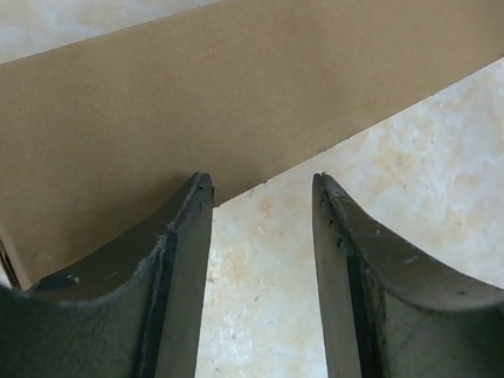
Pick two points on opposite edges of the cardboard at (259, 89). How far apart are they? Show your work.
Actual size ~ 5.9 cm
Edges: (222, 3), (292, 165)
Size in pixels = sqrt((292 - 222)**2 + (165 - 3)**2) = 176 px
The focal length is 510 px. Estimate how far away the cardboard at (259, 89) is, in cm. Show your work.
Distance from the camera = focal length * actual size / size in pixels = 510 * 5.9 / 176 = 17.1 cm
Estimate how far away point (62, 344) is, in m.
0.046
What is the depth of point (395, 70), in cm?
19.4
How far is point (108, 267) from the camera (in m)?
0.081
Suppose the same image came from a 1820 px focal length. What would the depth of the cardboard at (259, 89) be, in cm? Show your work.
Distance from the camera = focal length * actual size / size in pixels = 1820 * 5.9 / 176 = 61.0 cm
